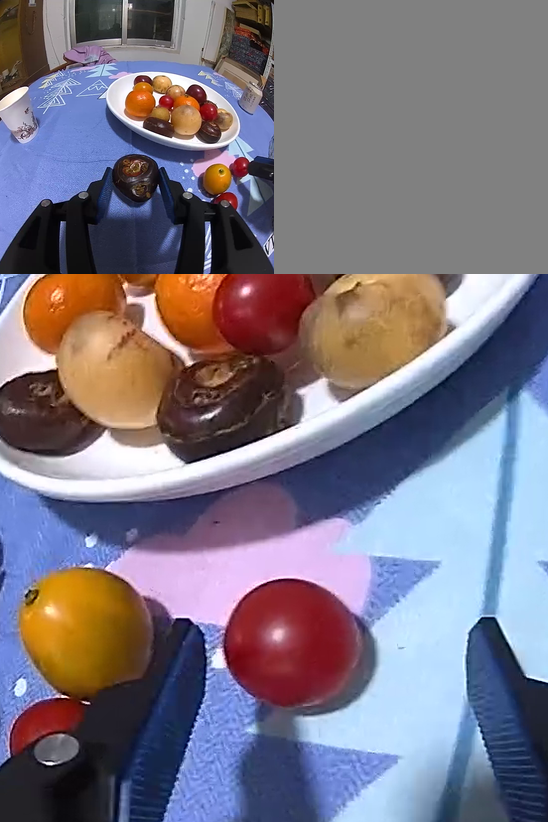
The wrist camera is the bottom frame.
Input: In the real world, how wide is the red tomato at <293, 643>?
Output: 3.2 centimetres wide.
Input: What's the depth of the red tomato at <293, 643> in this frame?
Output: I'd estimate 13.0 centimetres.
